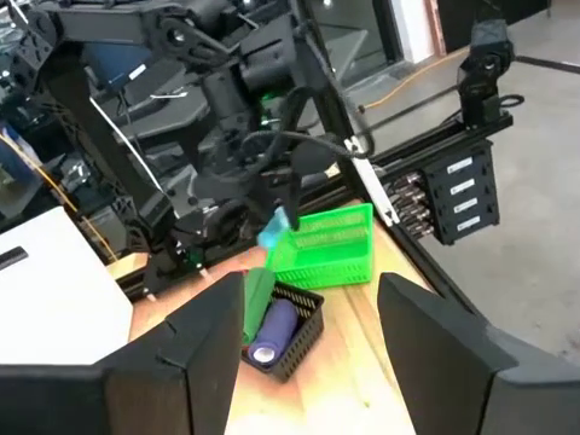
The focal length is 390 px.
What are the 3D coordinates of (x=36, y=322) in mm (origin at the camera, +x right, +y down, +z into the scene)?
(-378, 156, 560)

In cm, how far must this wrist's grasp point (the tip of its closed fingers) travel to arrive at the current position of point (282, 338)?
37.3

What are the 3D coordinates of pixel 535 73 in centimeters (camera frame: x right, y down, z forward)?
(152.8, -89.9, 250.0)

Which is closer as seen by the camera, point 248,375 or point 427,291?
point 427,291

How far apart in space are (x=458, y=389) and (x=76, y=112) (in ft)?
1.892

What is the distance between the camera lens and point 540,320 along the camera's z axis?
1273 millimetres

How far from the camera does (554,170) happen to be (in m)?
1.774

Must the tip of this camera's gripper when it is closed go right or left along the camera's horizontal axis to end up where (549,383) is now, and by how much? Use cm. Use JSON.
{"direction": "right", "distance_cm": 2.8}

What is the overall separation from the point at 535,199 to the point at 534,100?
0.893 metres

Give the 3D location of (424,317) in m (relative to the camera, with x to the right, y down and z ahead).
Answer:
(0.027, 0.020, 0.080)

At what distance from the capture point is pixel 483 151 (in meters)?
0.698

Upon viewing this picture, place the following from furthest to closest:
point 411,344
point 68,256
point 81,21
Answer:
point 68,256 > point 81,21 > point 411,344

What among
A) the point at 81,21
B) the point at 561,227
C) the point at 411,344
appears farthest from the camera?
the point at 561,227

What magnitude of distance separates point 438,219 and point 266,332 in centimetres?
45.1

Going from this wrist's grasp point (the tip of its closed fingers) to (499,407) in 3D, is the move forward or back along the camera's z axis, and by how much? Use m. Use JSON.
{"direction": "back", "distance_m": 0.051}

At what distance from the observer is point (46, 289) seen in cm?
57.5

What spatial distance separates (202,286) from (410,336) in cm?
61.6

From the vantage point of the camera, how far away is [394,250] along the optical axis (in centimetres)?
57.8

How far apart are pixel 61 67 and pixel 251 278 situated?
371 millimetres

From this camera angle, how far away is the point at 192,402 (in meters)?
0.061

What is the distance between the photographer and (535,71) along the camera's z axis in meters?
2.513

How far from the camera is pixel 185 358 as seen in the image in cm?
6.0

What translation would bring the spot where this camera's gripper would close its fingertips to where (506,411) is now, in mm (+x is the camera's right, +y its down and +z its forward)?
(26, 8, -52)

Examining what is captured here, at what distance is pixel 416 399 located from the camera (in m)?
0.085

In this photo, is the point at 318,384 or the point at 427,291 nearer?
the point at 427,291

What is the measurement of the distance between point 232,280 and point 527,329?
1441 mm
